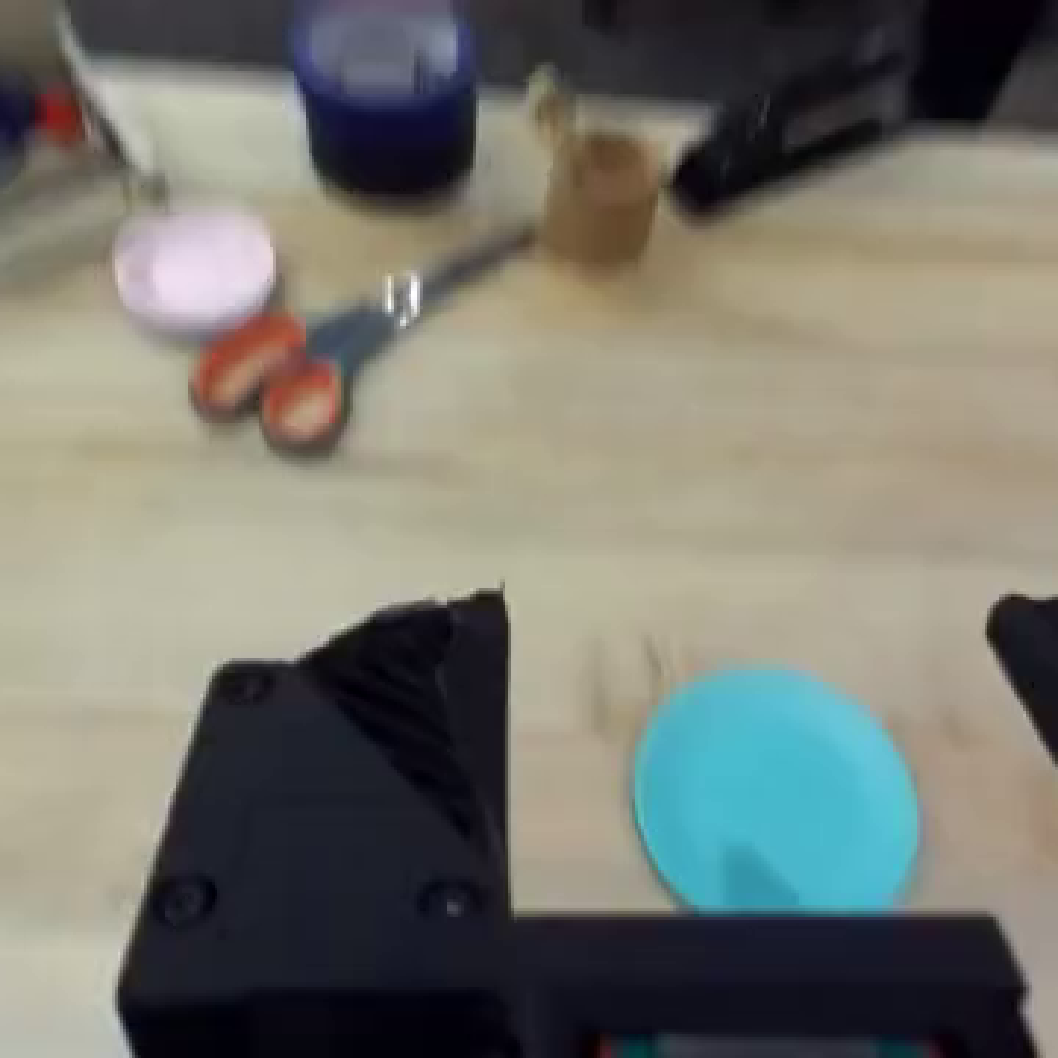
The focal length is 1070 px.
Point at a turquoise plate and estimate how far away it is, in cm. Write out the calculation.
Pixel: (780, 792)
Edge pixels: (630, 789), (915, 789)
Apparent size = 915 - 630 = 285 px
Actual size ≈ 11.6 cm
Distance from the camera = focal length × actual size / apparent size = 1070 × 11.6 / 285 = 43.6 cm
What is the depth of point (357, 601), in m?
0.464
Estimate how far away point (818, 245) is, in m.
0.605
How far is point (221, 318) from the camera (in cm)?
52.4
